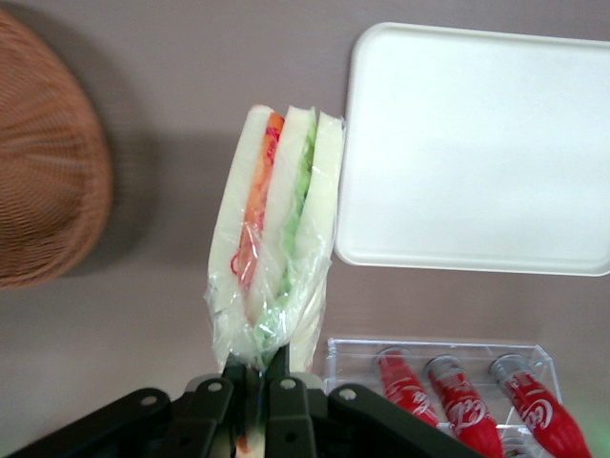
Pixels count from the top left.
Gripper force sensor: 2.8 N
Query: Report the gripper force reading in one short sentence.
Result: The gripper force reading is 2.8 N.
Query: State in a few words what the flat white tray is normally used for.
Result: Holding or serving items
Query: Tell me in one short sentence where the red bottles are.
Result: The red bottles are in a clear plastic container.
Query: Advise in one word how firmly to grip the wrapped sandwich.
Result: Gently
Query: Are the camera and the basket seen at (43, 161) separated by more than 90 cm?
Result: no
